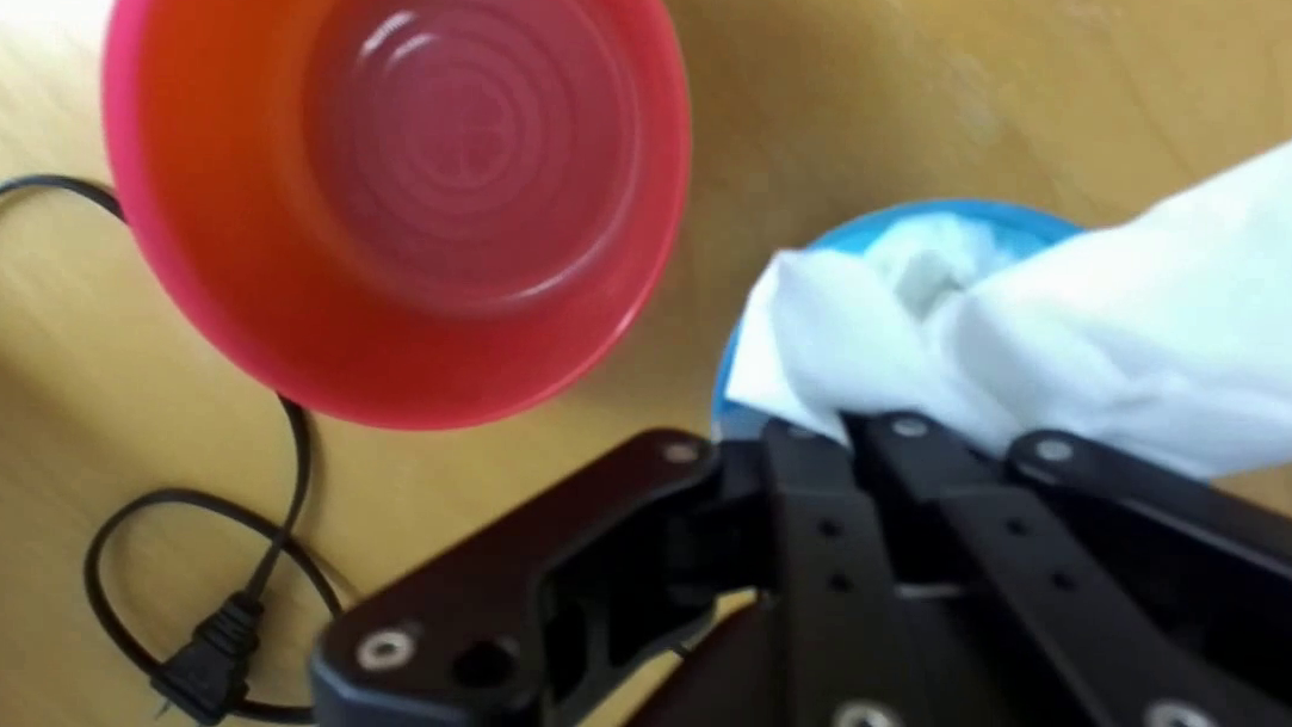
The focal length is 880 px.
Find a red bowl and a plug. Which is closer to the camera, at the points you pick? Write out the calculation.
Red bowl: pixel (399, 137), depth ≈ 21.6 cm
Plug: pixel (202, 677), depth ≈ 25.6 cm
Comparison: 21.6 < 25.6
Closer: red bowl
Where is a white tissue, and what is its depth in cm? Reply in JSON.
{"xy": [1188, 337], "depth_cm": 13.2}
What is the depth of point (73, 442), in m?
0.262
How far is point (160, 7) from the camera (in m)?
0.173
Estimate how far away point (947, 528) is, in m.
0.100
